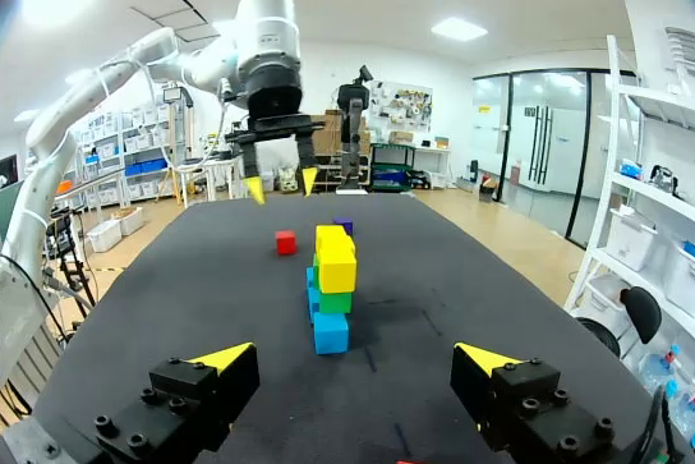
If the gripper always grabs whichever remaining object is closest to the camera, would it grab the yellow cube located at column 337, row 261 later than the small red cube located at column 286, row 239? no
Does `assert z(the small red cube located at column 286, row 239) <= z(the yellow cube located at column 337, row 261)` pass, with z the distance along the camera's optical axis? no
